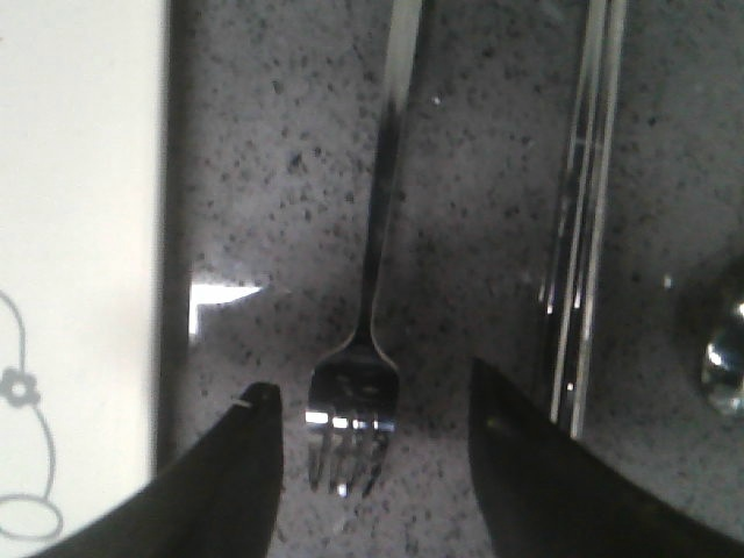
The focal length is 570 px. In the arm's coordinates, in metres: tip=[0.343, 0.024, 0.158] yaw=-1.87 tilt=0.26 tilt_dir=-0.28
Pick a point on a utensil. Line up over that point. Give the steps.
Utensil: at (570, 291)
Going straight down, the gripper lands at: (381, 364)
Offset right in the picture ≈ 0.053 m
Offset up in the picture ≈ 0.019 m
Picture right, in the arm's axes = (cos(yaw), sin(yaw)) = (cos(-1.87), sin(-1.87)) = (-0.295, -0.956)
Picture up, in the arm's axes = (-sin(yaw), cos(yaw)) = (0.956, -0.295)
Move = offset right × picture right + offset up × picture up = 0.053 × (-0.295, -0.956) + 0.019 × (0.956, -0.295) = (0.003, -0.056) m
New position = tip + move = (0.343, 0.024) + (0.003, -0.056) = (0.346, -0.032) m
Distance to move = √(0.003² + (-0.056)²) = 0.056 m
Already lined up (within 0.02 m)? 0.056 ≥ 0.02, so no
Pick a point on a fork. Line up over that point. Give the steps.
Fork: at (352, 398)
Going straight down, the gripper lands at: (381, 364)
Offset right in the picture ≈ -0.009 m
Offset up in the picture ≈ -0.009 m
Picture right, in the arm's axes = (cos(yaw), sin(yaw)) = (cos(-1.87), sin(-1.87)) = (-0.295, -0.956)
Picture up, in the arm's axes = (-sin(yaw), cos(yaw)) = (0.956, -0.295)
Move = offset right × picture right + offset up × picture up = -0.009 × (-0.295, -0.956) + (-0.009) × (0.956, -0.295) = (-0.006, 0.011) m
New position = tip + move = (0.343, 0.024) + (-0.006, 0.011) = (0.337, 0.035) m
Distance to move = √((-0.006)² + 0.011²) = 0.013 m
Already lined up (within 0.02 m)? 0.013 < 0.02, so yes
